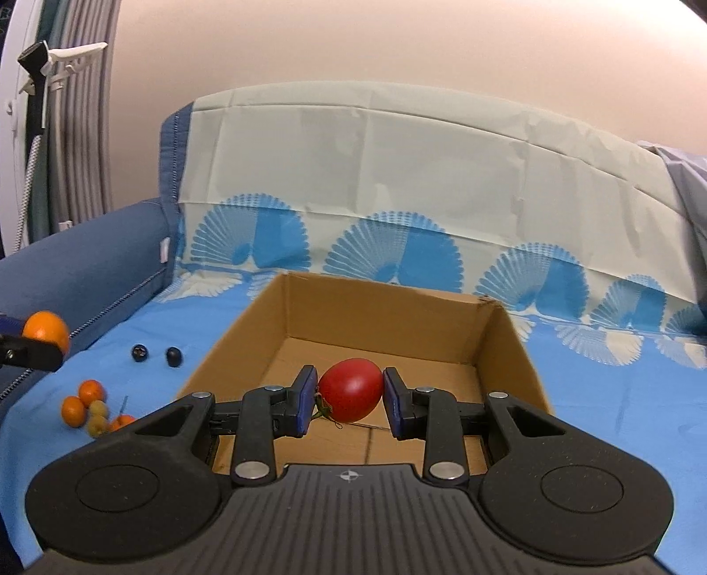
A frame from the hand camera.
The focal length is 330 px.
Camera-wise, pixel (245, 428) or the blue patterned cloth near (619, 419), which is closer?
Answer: pixel (245, 428)
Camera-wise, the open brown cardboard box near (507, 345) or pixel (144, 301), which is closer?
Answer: open brown cardboard box near (507, 345)
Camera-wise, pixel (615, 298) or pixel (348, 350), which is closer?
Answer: pixel (348, 350)
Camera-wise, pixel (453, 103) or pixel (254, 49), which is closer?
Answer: pixel (453, 103)
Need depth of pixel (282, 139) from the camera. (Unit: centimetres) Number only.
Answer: 59.6
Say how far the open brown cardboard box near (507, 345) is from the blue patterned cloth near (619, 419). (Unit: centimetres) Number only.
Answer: 26.2
